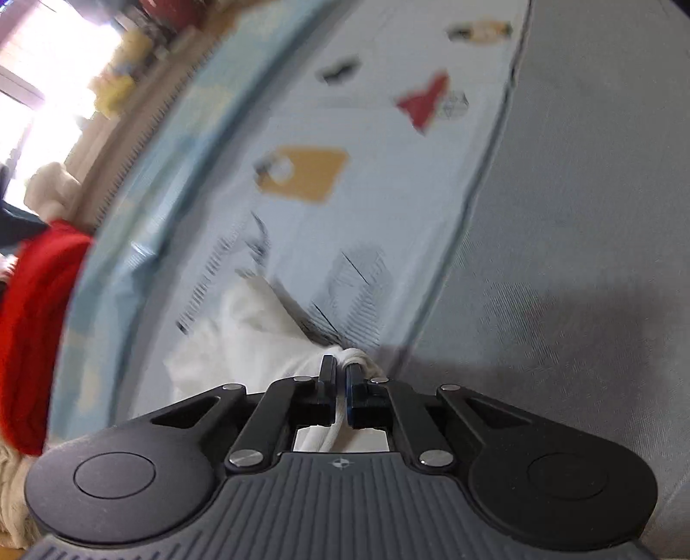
[request] How far does the camera sit from pixel (x=496, y=253)?
A: 18.1 centimetres
B: 10.3 centimetres
[reply] A
[request] How far does the camera sit from pixel (x=349, y=251)?
A: 24.6 centimetres
B: 13.0 centimetres
[reply] A
[request] How far does the camera sit from pixel (x=576, y=236)?
A: 3.9 centimetres
B: 7.8 centimetres
C: 15.4 centimetres
[reply] C
[request] How far does the camera sit from pixel (x=86, y=317)?
A: 29.9 centimetres
B: 81.9 centimetres
C: 49.5 centimetres
D: 135.5 centimetres
[reply] C
